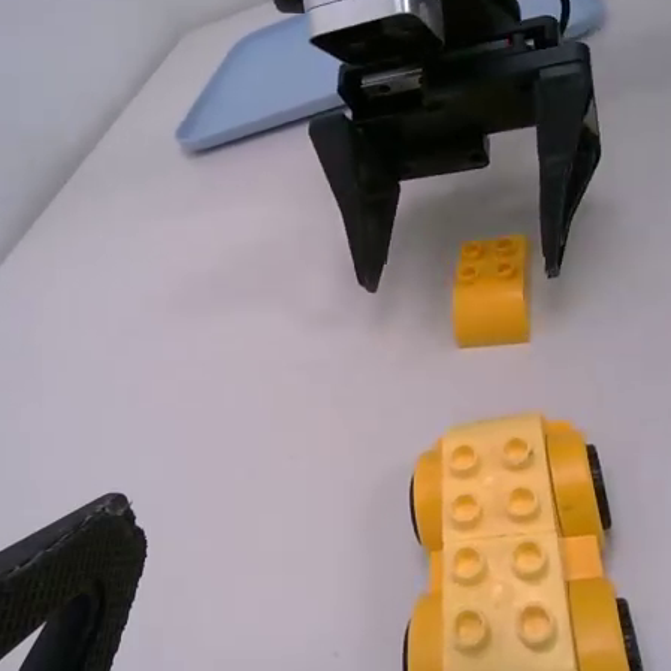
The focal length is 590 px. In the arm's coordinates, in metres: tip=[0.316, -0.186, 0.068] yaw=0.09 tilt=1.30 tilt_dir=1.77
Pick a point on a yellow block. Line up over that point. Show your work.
Yellow block: pixel (489, 298)
Where the gripper would land: (516, 651)
Error right in the picture ≈ 0.003 m
Error up in the picture ≈ 0.141 m
Picture right, in the arm's axes = (cos(yaw), sin(yaw)) = (cos(0.09), sin(0.09)) = (0.996, 0.090)
Picture up, in the arm's axes = (-sin(yaw), cos(yaw)) = (-0.090, 0.996)
Move = error right · picture right + error up · picture up = 0.003 · (0.996, 0.090) + 0.141 · (-0.090, 0.996) = (-0.010, 0.141) m
Target = tip + move = (0.316, -0.186) + (-0.010, 0.141) = (0.306, -0.045) m
Distance to move = √((-0.010)² + 0.141²) = 0.141 m
Lined up already (within 0.02 m)? 0.141 ≥ 0.02, so no
